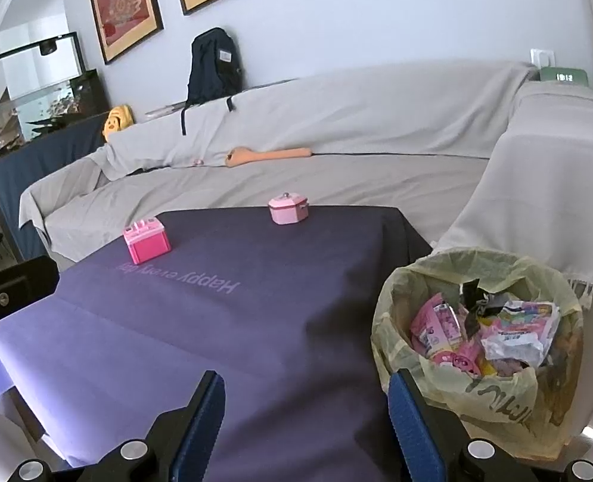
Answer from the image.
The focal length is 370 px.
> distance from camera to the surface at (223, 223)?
The distance from the camera to the surface at (223, 223) is 71.1cm.
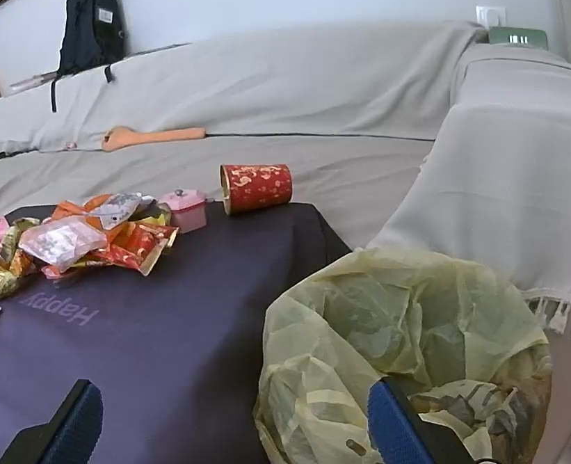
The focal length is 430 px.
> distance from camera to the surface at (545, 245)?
The distance from the camera to the surface at (545, 245) is 39.0cm.
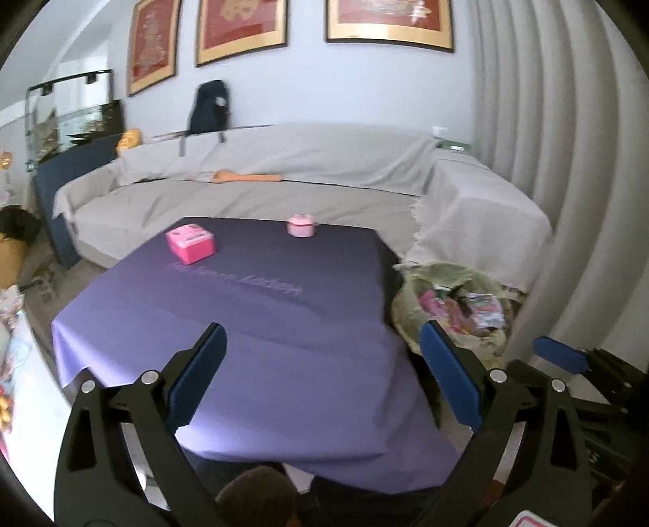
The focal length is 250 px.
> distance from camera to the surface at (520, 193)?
The distance from the camera to the surface at (520, 193) is 50.6cm.
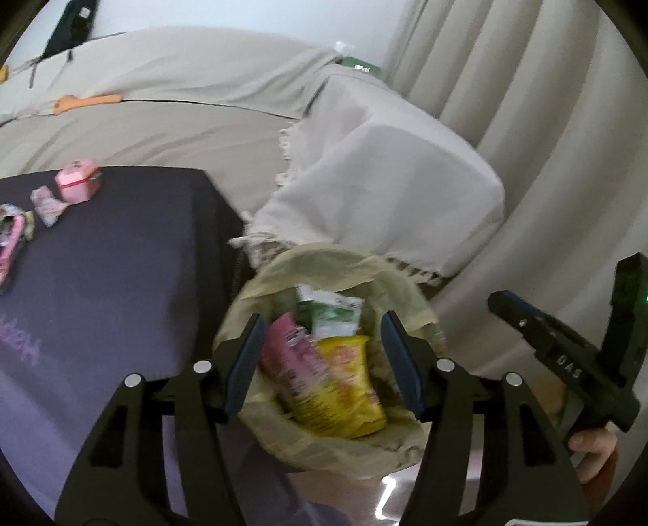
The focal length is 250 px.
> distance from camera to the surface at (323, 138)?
The distance from the camera to the surface at (323, 138) is 39.5cm.
